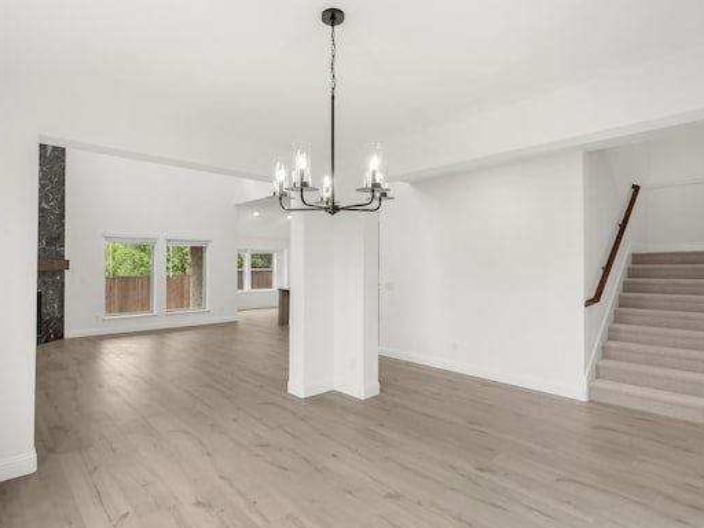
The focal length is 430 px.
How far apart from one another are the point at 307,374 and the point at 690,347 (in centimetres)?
400

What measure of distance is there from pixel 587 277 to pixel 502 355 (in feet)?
4.27

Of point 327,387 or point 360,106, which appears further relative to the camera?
point 327,387

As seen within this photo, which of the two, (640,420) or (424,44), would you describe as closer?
(424,44)

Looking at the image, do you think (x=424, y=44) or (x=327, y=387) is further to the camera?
(x=327, y=387)

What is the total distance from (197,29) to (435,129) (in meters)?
2.23

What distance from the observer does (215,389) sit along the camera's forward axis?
4805mm

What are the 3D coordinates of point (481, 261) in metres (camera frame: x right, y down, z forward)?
(1.60, -0.02, 5.42)

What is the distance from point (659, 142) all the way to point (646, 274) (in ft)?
8.04

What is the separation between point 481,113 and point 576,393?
3.07 meters

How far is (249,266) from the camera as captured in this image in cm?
1307

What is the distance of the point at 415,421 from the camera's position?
395 centimetres

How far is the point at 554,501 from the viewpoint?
8.72 feet

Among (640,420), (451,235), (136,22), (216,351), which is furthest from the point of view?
(216,351)

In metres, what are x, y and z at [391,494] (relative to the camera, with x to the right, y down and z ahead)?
(0.24, 1.43, 2.70)

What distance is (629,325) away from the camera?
16.8ft

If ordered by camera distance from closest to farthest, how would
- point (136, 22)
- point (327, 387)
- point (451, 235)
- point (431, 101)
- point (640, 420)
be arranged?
point (136, 22), point (431, 101), point (640, 420), point (327, 387), point (451, 235)

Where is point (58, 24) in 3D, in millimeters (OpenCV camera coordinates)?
(-1492, -1217, 2112)

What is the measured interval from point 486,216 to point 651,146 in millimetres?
3573

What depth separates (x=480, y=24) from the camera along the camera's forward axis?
221cm

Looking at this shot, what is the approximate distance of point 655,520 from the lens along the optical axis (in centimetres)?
249

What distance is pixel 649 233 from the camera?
700cm

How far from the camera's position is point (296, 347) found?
15.4 ft
